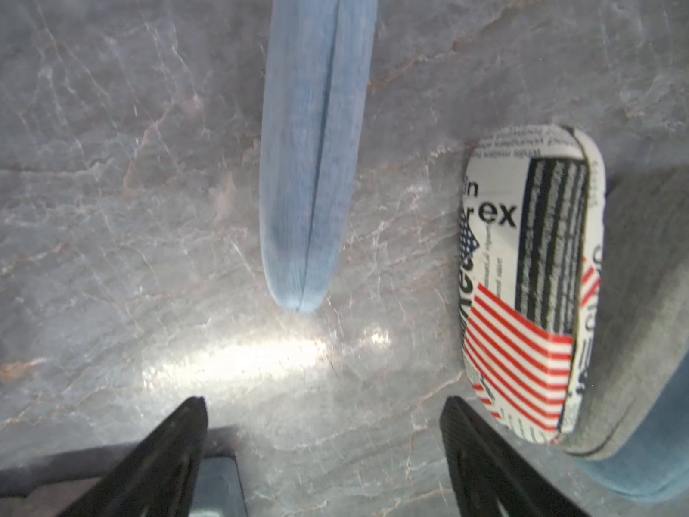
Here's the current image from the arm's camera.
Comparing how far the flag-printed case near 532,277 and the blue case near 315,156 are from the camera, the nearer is the blue case.
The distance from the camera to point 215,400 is 18.9 cm.
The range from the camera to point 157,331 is 17.1 cm.
